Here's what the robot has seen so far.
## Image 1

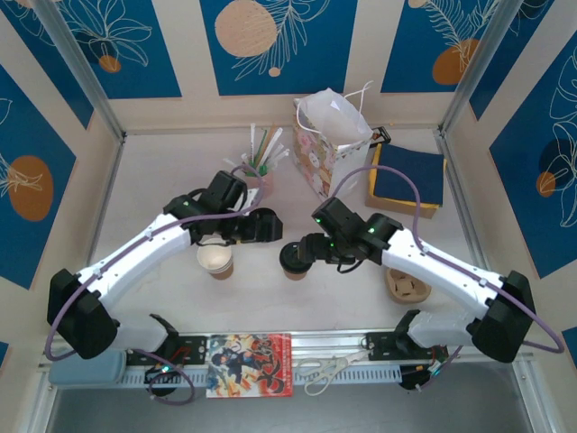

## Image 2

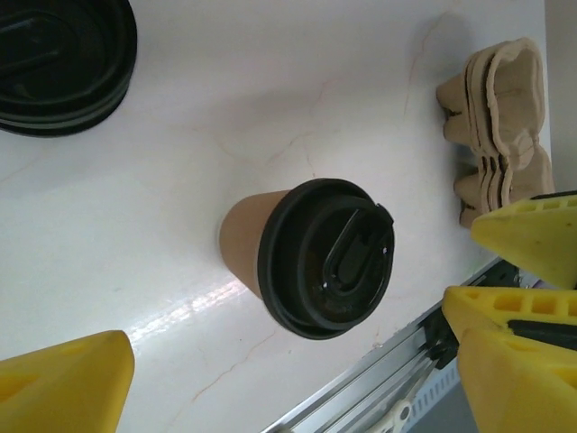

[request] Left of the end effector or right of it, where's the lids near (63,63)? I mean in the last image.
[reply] Left.
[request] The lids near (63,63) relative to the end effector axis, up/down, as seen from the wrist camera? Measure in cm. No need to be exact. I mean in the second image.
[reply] Up 7 cm.
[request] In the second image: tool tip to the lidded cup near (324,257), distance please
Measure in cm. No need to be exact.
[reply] 9 cm.
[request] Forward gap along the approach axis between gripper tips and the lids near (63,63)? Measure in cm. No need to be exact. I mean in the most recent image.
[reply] 11 cm.
